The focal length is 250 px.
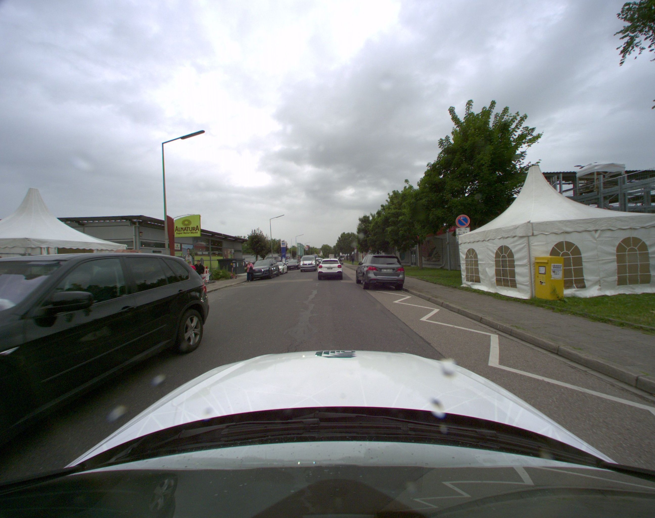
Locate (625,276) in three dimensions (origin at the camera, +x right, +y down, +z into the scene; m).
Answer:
(10.07, 0.66, 8.43)

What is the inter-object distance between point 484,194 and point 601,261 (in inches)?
261

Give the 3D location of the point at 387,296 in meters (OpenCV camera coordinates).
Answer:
(2.28, 1.56, 10.05)

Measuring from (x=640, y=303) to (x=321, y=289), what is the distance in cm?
991

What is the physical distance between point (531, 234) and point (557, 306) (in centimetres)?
219

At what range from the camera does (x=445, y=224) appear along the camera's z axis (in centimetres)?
1437

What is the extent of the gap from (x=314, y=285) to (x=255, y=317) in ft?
24.2

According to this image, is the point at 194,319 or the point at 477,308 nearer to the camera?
the point at 194,319

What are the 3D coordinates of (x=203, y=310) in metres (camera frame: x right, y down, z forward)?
(-2.44, 0.99, 4.62)

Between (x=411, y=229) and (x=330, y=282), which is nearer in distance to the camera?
(x=330, y=282)

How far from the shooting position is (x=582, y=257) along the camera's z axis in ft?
24.2

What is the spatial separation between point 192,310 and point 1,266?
2183mm

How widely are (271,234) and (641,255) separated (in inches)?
1510

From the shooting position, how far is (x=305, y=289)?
12029mm

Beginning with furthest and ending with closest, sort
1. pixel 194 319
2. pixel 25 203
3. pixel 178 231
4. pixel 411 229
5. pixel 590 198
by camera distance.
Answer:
1. pixel 411 229
2. pixel 178 231
3. pixel 25 203
4. pixel 590 198
5. pixel 194 319

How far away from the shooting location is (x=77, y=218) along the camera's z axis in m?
17.0

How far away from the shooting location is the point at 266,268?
20.7 m

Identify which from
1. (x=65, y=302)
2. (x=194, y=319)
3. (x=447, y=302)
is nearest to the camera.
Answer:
(x=65, y=302)

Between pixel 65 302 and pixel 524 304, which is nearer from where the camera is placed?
pixel 65 302

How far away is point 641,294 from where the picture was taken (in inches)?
275

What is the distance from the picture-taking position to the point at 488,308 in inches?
274

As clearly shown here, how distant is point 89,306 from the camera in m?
2.53

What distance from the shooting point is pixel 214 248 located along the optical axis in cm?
3766
